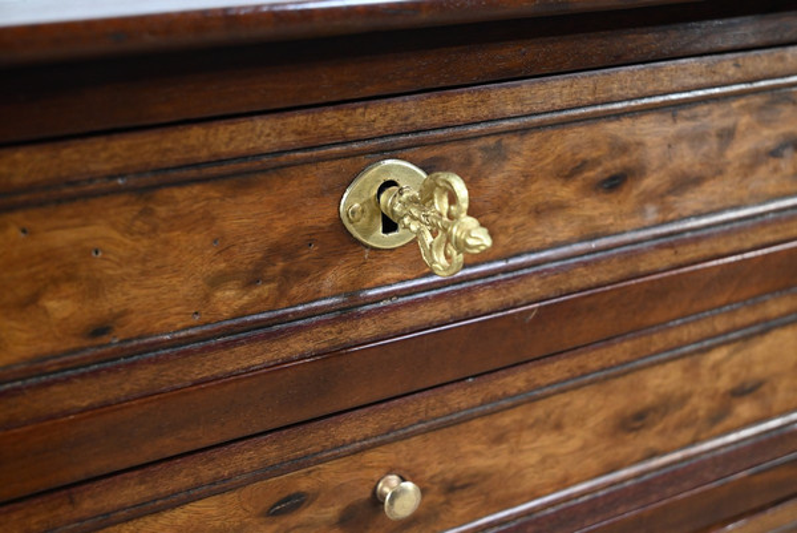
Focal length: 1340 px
Input: Roughly how long would you say the keyhole @ [385, 218] is?
[1] 9.1 cm
[2] 4.2 cm
[3] 1.9 cm
Output: 3
Input: depth from camera for the keyhole @ [385, 218]
[1] 72.3 cm
[2] 47.8 cm
Output: 2
